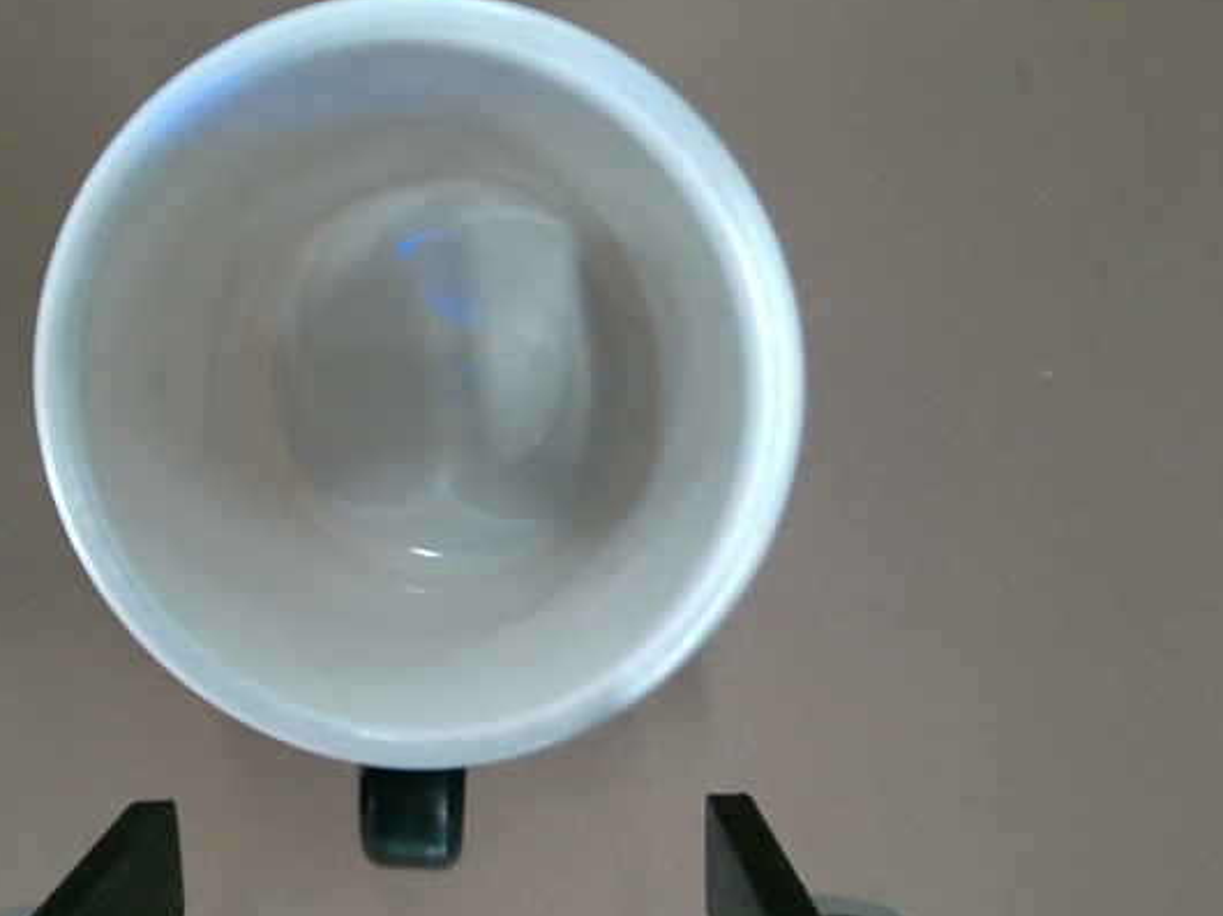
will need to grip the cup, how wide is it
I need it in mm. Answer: 97 mm
